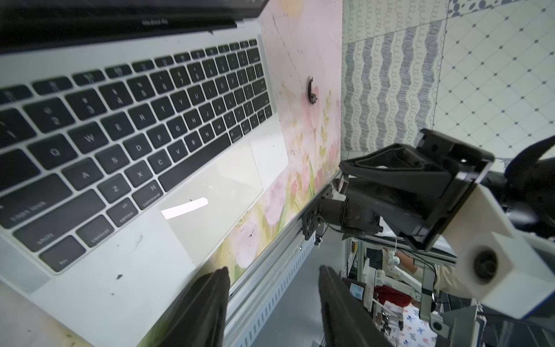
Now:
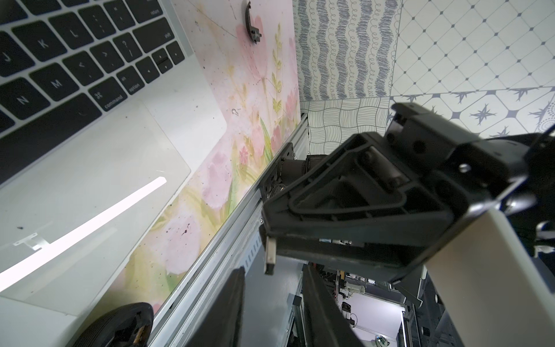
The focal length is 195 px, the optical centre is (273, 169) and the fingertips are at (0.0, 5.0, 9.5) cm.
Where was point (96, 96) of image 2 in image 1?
[231, 134]
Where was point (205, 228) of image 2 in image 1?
[262, 237]
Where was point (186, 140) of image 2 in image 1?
[264, 168]
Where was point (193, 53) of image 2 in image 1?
[277, 112]
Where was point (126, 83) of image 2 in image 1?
[244, 128]
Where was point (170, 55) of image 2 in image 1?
[265, 113]
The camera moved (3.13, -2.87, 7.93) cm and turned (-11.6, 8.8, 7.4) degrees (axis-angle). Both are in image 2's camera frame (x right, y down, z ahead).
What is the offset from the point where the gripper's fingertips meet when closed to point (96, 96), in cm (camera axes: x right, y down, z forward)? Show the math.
Same point in image 1: (231, 134)
Lens distortion: small
Without the rotation = (231, 134) rotated by (11.6, -8.8, -7.4) degrees = (187, 97)
Disparity in x = 187 − 96 = 91 px
Pixels from centre = 187 − 273 = -86 px
Depth = (focal length × move right − pixels from centre × move ahead) ÷ disparity = (195 × 3.13 − (-86) × 7.93) ÷ 91 = (610.35 − (-681.98)) ÷ 91 = 1292.33 ÷ 91 = 14.2 cm
Right of the camera ≈ -12.9 cm
Down from the camera ≈ -5.0 cm
From the fingertips = (right, down, depth) − fingertips = (-12.9, -5.0, 14.2) − (0.0, 5.0, 9.5) = (-12.9, -10.0, 4.7) cm
Between the fingers? no
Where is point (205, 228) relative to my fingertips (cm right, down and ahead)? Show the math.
Same point in image 1: (262, 237)
Lens distortion: small
Without the rotation = (262, 237) rotated by (11.6, -8.8, -7.4) degrees = (239, 199)
Disparity in x = 239 − 205 = 34 px
Pixels from centre = 239 − 273 = -34 px
Depth = (focal length × move right − pixels from centre × move ahead) ÷ disparity = (195 × 3.13 − (-34) × 7.93) ÷ 34 = (610.35 − (-269.62)) ÷ 34 = 879.97 ÷ 34 = 25.9 cm
Right of the camera ≈ -9.1 cm
Down from the camera ≈ 7.3 cm
From the fingertips = (right, down, depth) − fingertips = (-9.1, 7.3, 25.9) − (0.0, 5.0, 9.5) = (-9.1, 2.3, 16.4) cm
Between the fingers? no
